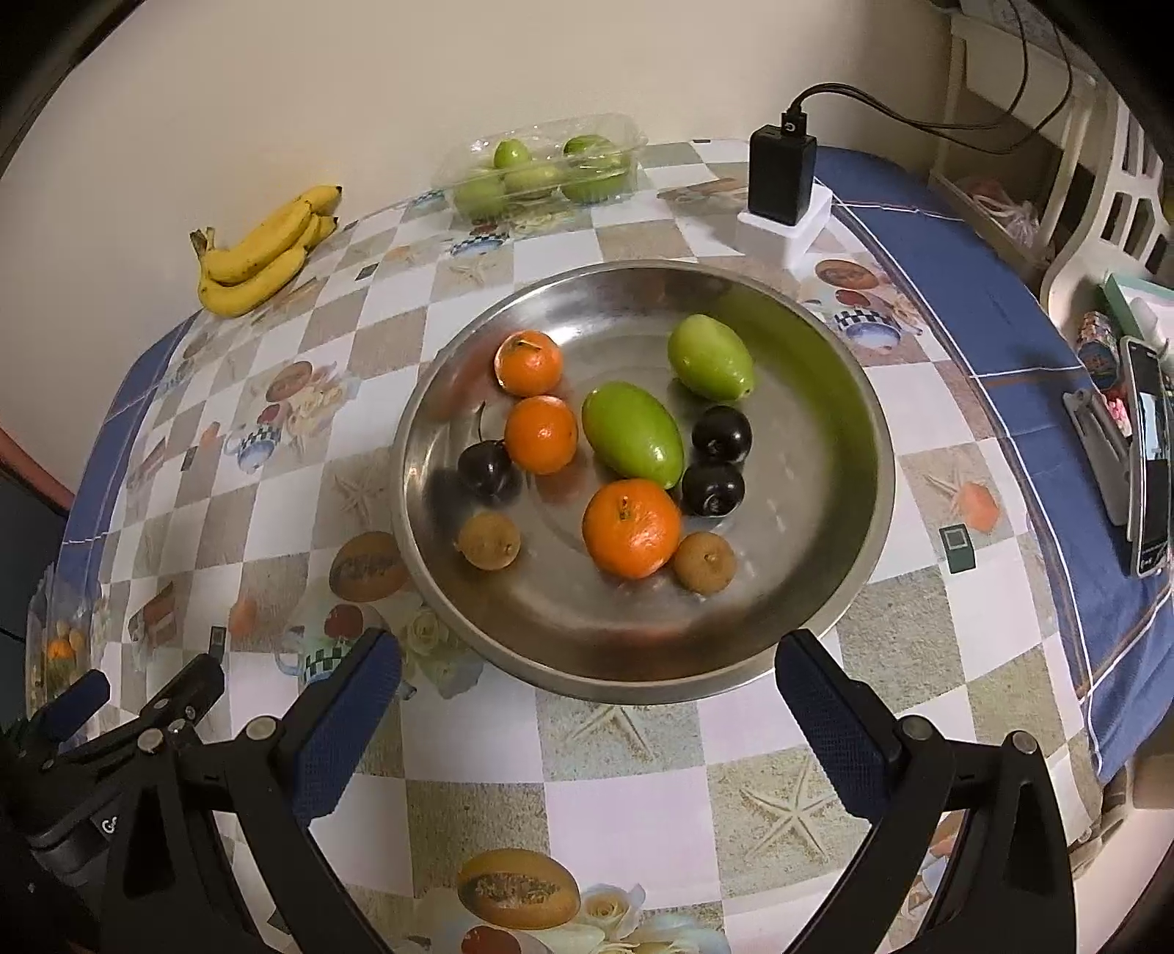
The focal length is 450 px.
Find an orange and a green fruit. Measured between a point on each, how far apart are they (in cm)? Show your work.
Orange: pixel (629, 521), depth ≈ 17.1 cm
Green fruit: pixel (629, 428), depth ≈ 19.1 cm
Difference across the image ≈ 3.9 cm
Depth difference = 19.1 − 17.1 = 2.0 cm
Distance = √(difference across the image² + depth difference²) = √(3.9² + 2.0²) = 4.4 cm
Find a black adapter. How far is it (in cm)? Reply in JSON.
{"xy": [780, 150], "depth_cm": 20.1}
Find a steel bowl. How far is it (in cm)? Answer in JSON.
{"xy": [560, 624], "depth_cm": 19.1}
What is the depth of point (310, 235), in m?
0.392
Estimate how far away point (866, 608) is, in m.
0.171
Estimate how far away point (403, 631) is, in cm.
20.0
